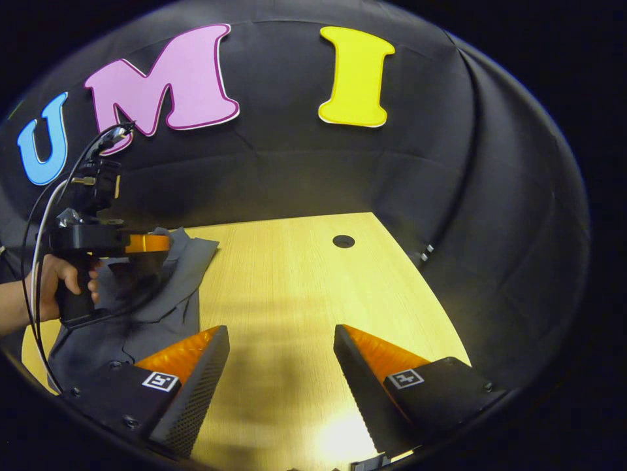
Check whether the spot at (374,342) lies at a greater depth than the spot at (238,269). Answer in JSON. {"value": false}
The spot at (229,319) — depth (cm)? Answer in JSON. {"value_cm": 31.8}
How far off is the spot at (204,227) from whoever took this picture (cm)? Answer in JSON. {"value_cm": 54.7}
How far away does the spot at (126,210) sit from the point where this was shot (cm)? Answer in JSON. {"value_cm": 42.0}
Is the spot at (281,111) more distant from the camera than 20 centimetres? Answer in JSON. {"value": true}
So how far away from us is the spot at (292,111) in this picture (cm)? Answer in JSON. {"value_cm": 35.0}
